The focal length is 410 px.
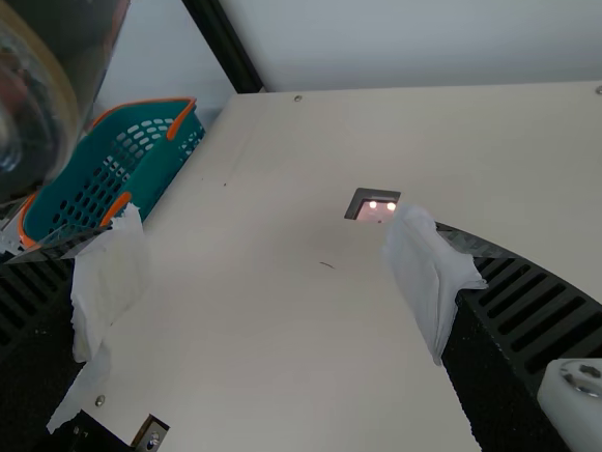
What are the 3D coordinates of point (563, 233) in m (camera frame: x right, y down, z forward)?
(0.263, 0.008, 0.410)

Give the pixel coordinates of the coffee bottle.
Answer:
[38, 117]

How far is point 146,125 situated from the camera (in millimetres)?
918

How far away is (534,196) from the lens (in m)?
0.45

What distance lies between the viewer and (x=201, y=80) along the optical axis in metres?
0.90

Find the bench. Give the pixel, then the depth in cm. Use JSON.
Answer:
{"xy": [273, 330], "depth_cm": 47.7}

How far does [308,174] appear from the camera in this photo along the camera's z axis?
0.60 m

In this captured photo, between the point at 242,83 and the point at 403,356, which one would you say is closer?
the point at 403,356

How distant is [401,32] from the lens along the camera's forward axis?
60.2cm

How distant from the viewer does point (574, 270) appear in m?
0.39

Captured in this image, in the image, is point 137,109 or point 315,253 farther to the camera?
point 137,109

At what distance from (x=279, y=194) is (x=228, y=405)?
0.30 m

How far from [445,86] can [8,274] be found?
0.66m

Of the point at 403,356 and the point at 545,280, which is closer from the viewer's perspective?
the point at 545,280

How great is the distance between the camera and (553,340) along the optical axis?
0.236 feet

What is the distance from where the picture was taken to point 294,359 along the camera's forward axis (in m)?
0.45

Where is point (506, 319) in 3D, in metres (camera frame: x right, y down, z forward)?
(0.039, 0.018, 0.078)

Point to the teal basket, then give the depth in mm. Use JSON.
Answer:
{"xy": [164, 166], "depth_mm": 723}

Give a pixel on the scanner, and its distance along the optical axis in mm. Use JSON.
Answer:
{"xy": [376, 208], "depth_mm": 519}

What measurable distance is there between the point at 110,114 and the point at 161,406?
66.0cm

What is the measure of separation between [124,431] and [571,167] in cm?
59.2
